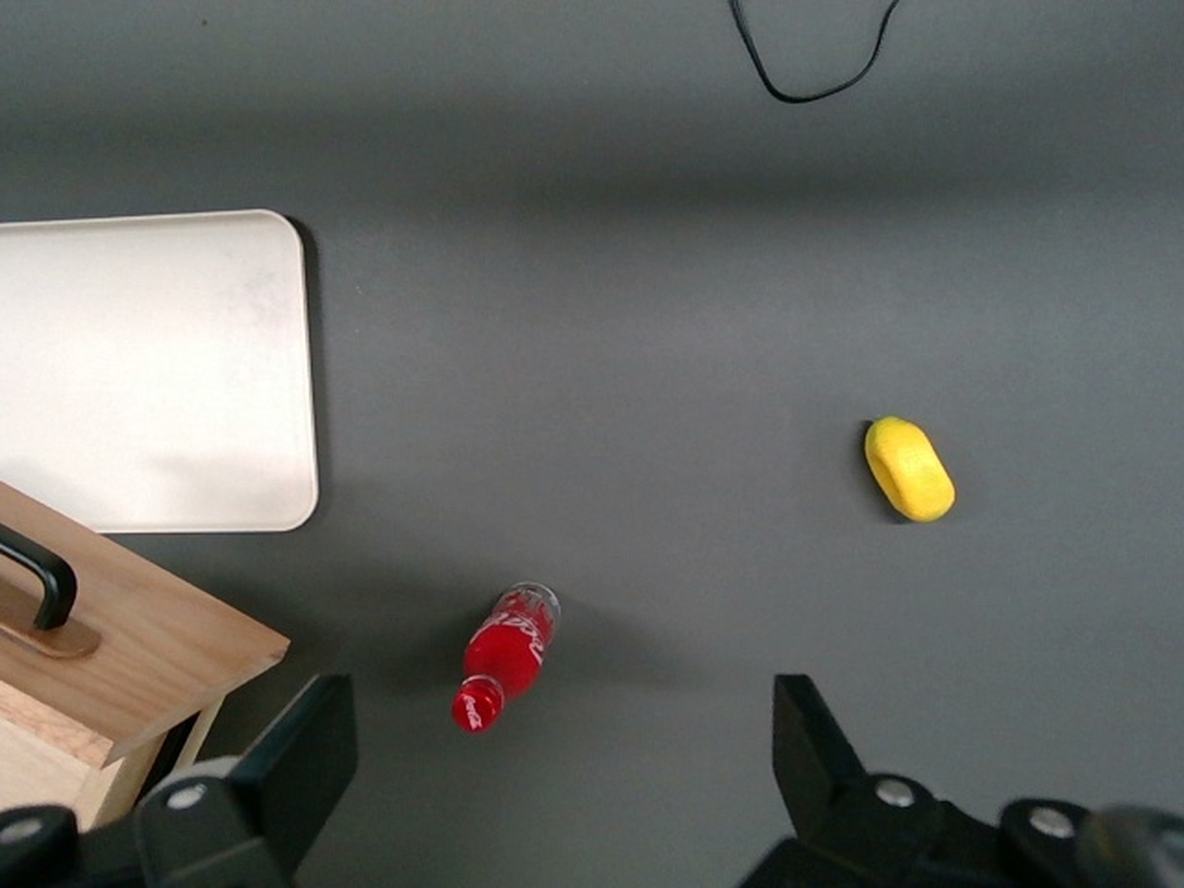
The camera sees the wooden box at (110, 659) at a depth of 35.5 cm.
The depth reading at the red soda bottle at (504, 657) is 46.9 cm.
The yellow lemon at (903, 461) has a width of 4.7 cm.
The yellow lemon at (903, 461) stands 5.3 cm high.
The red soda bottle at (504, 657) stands 18.7 cm high.
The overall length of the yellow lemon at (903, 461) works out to 8.4 cm.
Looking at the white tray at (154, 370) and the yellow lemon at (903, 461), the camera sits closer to the yellow lemon.
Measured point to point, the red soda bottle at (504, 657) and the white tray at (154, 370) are 40.7 cm apart.
